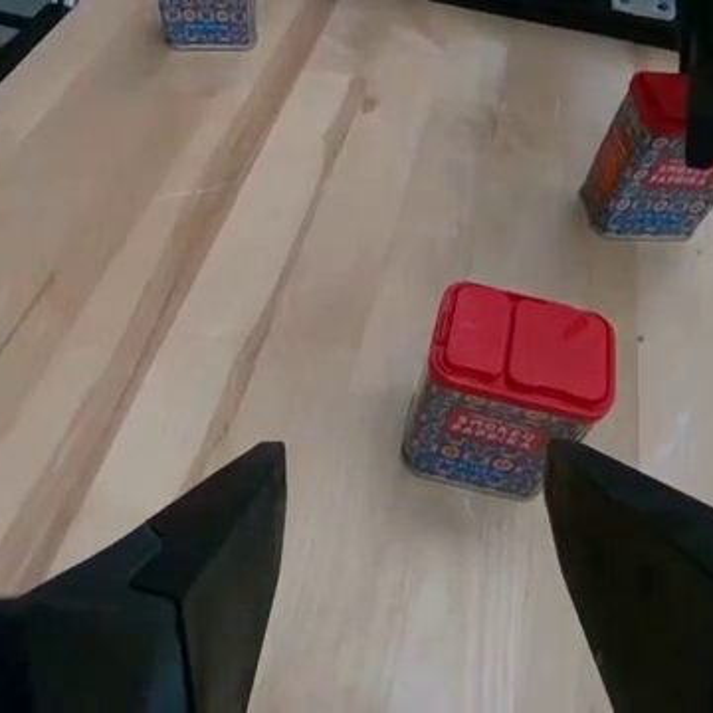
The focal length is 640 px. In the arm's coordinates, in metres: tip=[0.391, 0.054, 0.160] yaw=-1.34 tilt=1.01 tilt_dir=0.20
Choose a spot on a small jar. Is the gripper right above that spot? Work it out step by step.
Small jar: pixel (517, 387)
Where the gripper would land: (358, 670)
Error right in the image ≈ 0.050 m
Error up in the image ≈ 0.074 m
Image right, in the arm's axes = (cos(yaw), sin(yaw)) = (cos(-1.34), sin(-1.34)) = (0.229, -0.973)
Image up, in the arm's axes = (-sin(yaw), cos(yaw)) = (0.973, 0.229)
Move = error right · image right + error up · image up = 0.050 · (0.229, -0.973) + 0.074 · (0.973, 0.229) = (0.083, -0.032) m
Goal = tip + move = (0.391, 0.054) + (0.083, -0.032) = (0.474, 0.022) m
Length of the move = √(0.083² + (-0.032)²) = 0.089 m
Lined up (within 0.02 m)? 0.089 ≥ 0.02, so no
